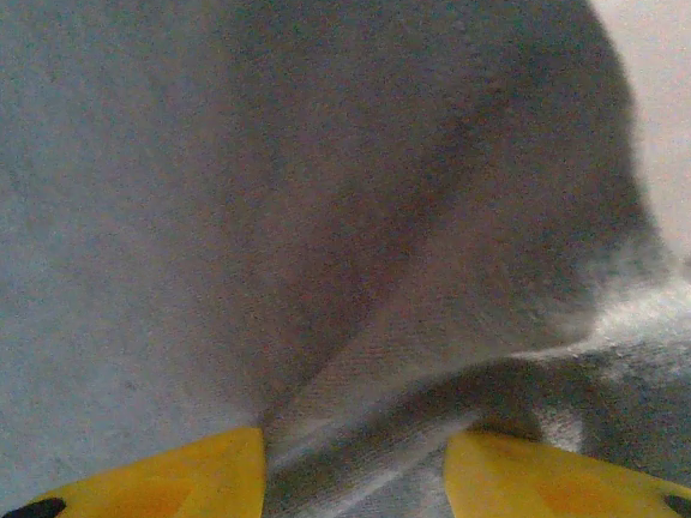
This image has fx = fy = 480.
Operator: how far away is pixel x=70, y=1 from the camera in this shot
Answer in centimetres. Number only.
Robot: 9.3
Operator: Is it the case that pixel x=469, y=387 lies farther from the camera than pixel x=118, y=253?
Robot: No
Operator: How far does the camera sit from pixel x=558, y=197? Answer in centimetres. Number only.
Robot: 7.3
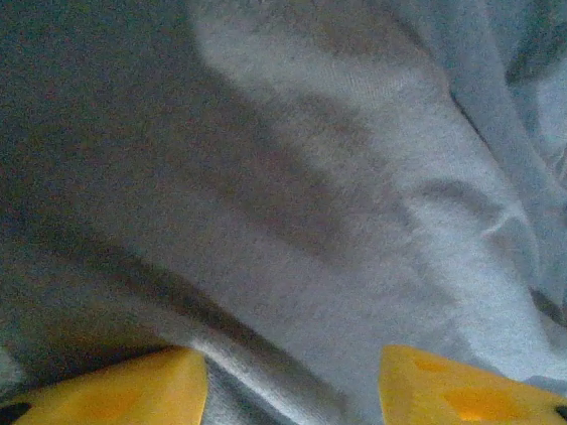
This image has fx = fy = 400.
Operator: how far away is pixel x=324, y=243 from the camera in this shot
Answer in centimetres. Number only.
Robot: 10.4
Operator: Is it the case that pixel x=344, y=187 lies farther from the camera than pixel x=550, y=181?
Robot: No
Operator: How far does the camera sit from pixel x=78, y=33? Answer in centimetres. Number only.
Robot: 6.4
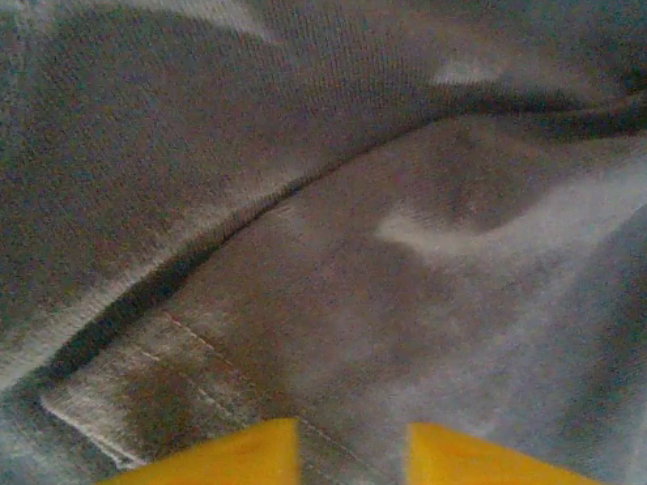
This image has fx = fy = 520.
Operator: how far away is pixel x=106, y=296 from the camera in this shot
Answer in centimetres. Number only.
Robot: 8.2
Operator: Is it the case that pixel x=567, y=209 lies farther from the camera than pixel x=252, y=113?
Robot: Yes
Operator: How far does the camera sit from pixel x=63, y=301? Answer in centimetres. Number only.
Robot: 8.0
